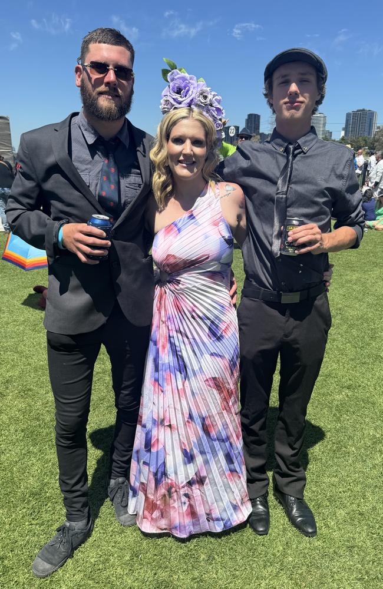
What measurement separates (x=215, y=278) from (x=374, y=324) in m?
3.88

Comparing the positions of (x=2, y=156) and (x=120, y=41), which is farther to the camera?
(x=2, y=156)

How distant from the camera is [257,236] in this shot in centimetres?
225

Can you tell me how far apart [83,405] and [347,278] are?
6.06 metres

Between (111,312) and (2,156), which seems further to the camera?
(2,156)

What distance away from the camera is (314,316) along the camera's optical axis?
7.57 feet

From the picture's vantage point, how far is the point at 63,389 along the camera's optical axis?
218cm

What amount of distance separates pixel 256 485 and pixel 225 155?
16.1 ft

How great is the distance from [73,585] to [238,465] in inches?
41.7

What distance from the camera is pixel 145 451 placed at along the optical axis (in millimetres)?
2395

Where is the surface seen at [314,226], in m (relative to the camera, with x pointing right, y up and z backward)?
(0.58, 0.32, -1.93)

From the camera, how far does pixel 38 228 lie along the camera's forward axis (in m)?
1.99

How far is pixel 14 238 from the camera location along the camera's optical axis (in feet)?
19.0

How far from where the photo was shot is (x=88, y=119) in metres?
2.03

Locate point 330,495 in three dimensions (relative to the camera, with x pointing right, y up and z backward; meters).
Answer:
(0.92, -1.33, -2.71)

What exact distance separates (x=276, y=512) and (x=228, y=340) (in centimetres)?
120

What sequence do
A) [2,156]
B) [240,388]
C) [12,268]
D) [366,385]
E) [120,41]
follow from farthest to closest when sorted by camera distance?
[2,156] > [12,268] > [366,385] > [240,388] > [120,41]

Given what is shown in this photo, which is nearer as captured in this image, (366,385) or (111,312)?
(111,312)

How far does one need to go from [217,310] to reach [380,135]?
5045cm

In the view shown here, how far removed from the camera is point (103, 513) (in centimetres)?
255

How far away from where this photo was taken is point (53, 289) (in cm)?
211

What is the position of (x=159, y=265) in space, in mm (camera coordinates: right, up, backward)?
(-177, 161, -2258)

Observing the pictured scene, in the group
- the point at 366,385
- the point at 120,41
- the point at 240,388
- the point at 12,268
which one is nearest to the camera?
the point at 120,41
